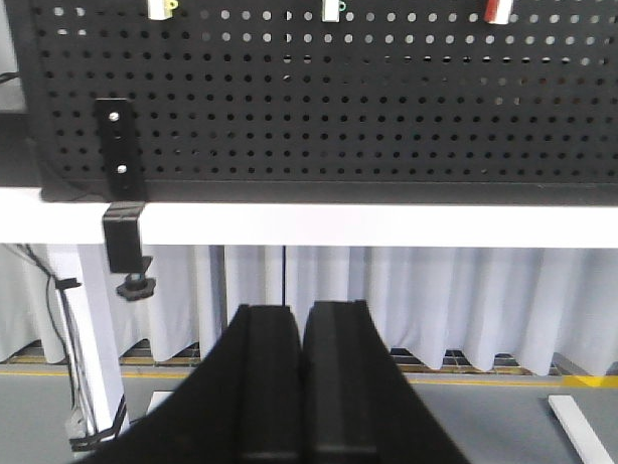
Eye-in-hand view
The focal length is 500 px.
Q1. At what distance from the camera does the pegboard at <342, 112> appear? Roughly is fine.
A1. approx. 0.42 m

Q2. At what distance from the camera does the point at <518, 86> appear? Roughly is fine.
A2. approx. 0.41 m

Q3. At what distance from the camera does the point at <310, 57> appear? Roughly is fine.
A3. approx. 0.40 m

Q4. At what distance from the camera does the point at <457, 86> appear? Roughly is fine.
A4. approx. 0.41 m

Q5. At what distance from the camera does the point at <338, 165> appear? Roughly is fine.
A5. approx. 0.44 m

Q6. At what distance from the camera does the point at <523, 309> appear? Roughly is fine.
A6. approx. 1.42 m

